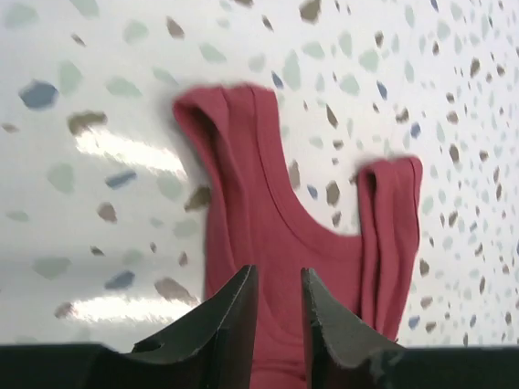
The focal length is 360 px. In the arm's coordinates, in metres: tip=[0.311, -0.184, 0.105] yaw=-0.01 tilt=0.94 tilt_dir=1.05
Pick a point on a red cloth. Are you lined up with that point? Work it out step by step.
Red cloth: pixel (259, 224)
Where the gripper would land if lowered vertically: (198, 246)
Error right in the image: about 0.040 m
Error up in the image: about 0.013 m
Image right, in the arm's axes = (cos(yaw), sin(yaw)) = (cos(-0.01), sin(-0.01)) = (1.000, -0.010)
Image up, in the arm's axes = (-sin(yaw), cos(yaw)) = (0.010, 1.000)
Move = error right * image right + error up * image up = 0.040 * (1.000, -0.010) + 0.013 * (0.010, 1.000) = (0.040, 0.013) m
Goal = tip + move = (0.311, -0.184) + (0.040, 0.013) = (0.351, -0.171) m
Length of the move = sqrt(0.040^2 + 0.013^2) = 0.042 m
Lined up (within 0.02 m)? 0.042 >= 0.02, so no
